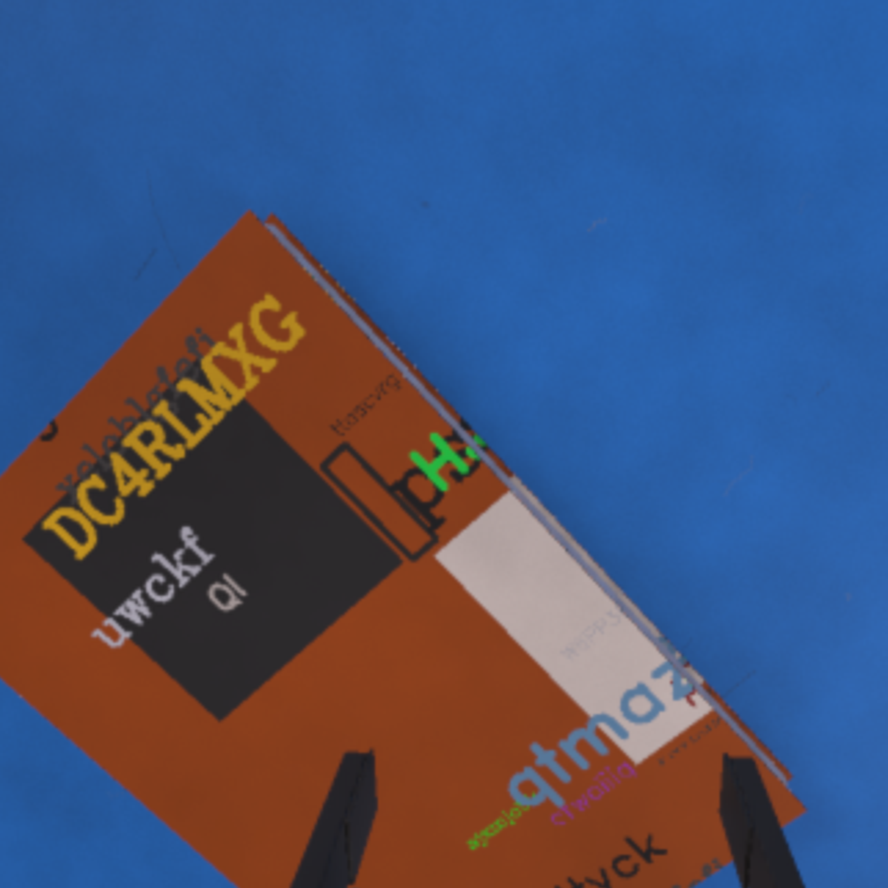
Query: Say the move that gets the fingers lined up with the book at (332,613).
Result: left by 5.1 centimeters and up by 1.4 centimeters
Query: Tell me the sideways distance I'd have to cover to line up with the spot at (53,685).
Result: left by 12.1 centimeters
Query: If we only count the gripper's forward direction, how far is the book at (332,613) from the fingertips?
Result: 4.2 centimeters
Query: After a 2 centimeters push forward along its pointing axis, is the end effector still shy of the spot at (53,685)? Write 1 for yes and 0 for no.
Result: 1
